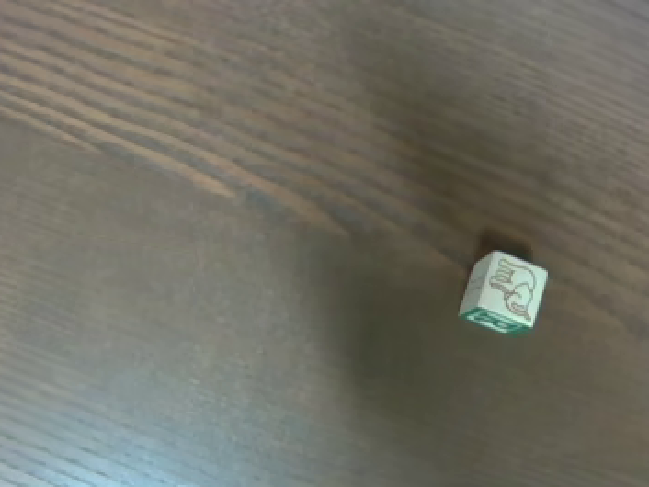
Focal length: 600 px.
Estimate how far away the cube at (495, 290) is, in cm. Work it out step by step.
Physical span ≈ 3.5 cm
Edges: (470, 282), (540, 305)
Apparent span = sqrt((540 - 470)^2 + (305 - 282)^2) = 74 px
Depth = focal length * physical span / apparent span = 600 * 3.5 / 74 = 28.4 cm
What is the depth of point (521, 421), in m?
0.31
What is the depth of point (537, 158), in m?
0.34
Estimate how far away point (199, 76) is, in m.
0.32
